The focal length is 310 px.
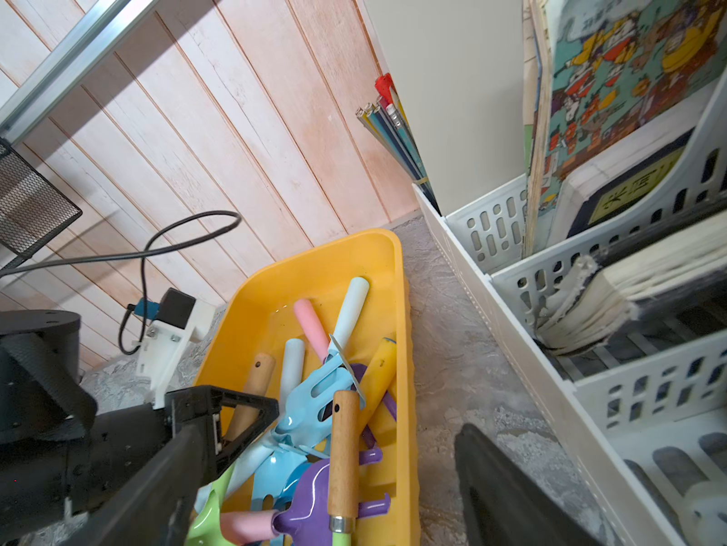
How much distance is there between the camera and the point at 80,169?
437mm

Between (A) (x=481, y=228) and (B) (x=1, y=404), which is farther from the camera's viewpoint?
(A) (x=481, y=228)

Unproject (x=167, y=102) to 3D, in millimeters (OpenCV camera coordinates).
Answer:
(-273, -221, 393)

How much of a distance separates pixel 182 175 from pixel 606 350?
21.54 inches

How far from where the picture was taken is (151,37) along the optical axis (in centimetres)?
35.0

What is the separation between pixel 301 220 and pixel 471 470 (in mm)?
460

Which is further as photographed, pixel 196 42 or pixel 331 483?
pixel 196 42

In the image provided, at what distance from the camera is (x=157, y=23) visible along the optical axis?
1.125 feet

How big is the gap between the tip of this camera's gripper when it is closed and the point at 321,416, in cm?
20.6

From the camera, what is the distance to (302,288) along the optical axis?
427mm

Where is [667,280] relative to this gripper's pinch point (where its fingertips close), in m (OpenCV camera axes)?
(0.126, -0.047, 0.036)

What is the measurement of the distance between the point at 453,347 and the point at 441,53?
23.0 centimetres

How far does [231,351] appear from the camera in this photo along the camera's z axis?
37.6cm

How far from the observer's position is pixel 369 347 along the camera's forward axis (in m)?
0.343

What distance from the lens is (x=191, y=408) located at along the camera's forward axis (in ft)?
0.718

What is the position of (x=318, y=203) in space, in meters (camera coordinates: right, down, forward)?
(-0.077, -0.106, 0.489)

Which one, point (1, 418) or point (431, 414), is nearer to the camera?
point (1, 418)

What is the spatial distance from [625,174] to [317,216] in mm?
388

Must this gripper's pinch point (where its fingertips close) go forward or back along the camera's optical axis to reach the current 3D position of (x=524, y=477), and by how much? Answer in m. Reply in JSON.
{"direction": "back", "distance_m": 0.020}

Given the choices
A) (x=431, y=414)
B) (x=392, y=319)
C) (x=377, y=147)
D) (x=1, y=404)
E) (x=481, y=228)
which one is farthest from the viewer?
(x=377, y=147)

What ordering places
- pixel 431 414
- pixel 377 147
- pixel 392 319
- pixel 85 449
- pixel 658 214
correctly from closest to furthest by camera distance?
pixel 85 449, pixel 658 214, pixel 431 414, pixel 392 319, pixel 377 147

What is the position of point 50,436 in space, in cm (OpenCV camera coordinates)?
(-19.0, 9.3, 16.6)

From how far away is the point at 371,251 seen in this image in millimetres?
373

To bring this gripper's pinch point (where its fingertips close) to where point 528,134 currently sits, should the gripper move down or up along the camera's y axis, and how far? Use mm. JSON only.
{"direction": "up", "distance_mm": 123}

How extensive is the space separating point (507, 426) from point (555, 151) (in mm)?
183

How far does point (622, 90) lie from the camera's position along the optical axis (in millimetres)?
165

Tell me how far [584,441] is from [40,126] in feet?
2.265
